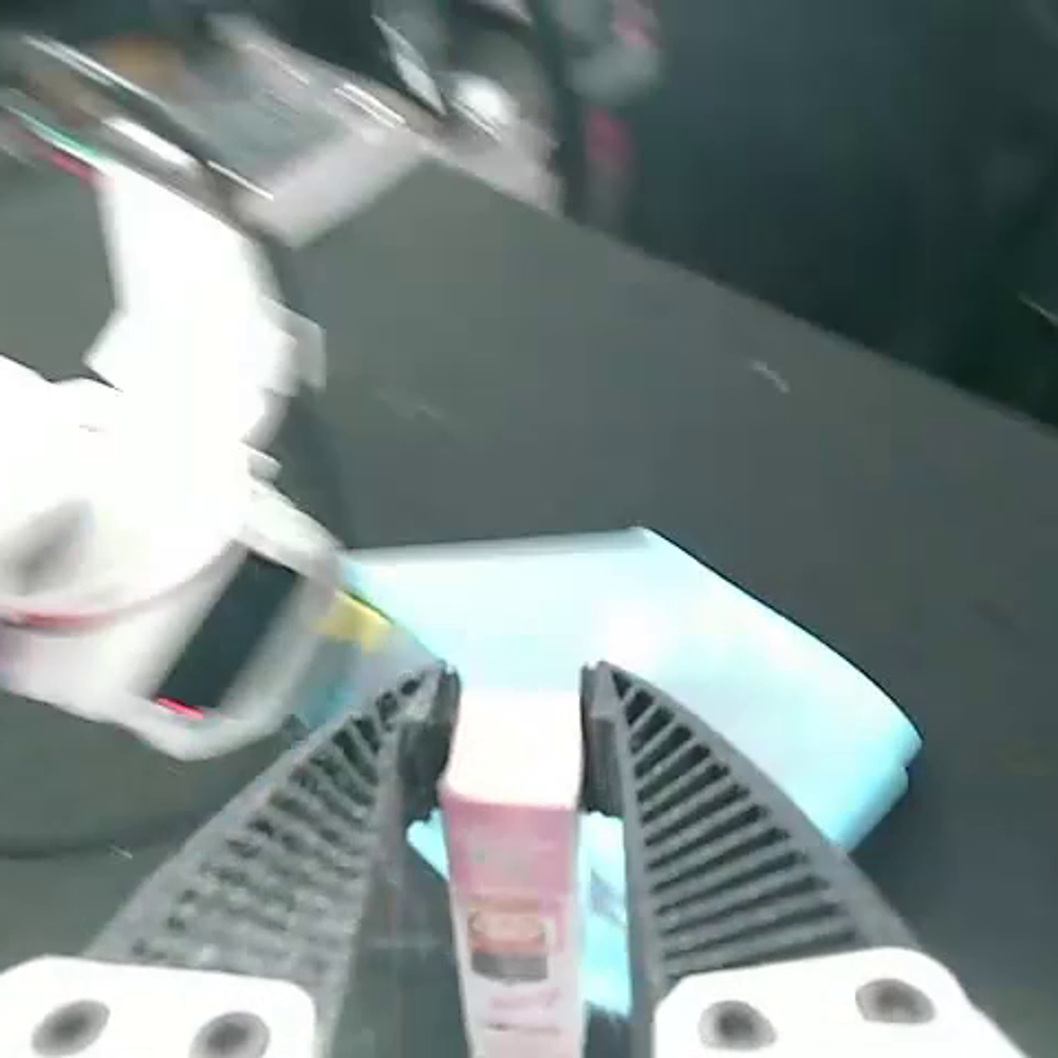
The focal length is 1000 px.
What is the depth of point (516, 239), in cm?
57.0
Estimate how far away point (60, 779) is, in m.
0.34
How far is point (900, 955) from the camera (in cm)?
7.8
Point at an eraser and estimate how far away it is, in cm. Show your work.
Position in the image: (512, 862)
Edge pixels: (448, 871), (580, 871)
Apparent size = 580 - 448 = 132 px
Actual size ~ 1.7 cm
Depth = focal length * actual size / apparent size = 1000 * 1.7 / 132 = 12.9 cm
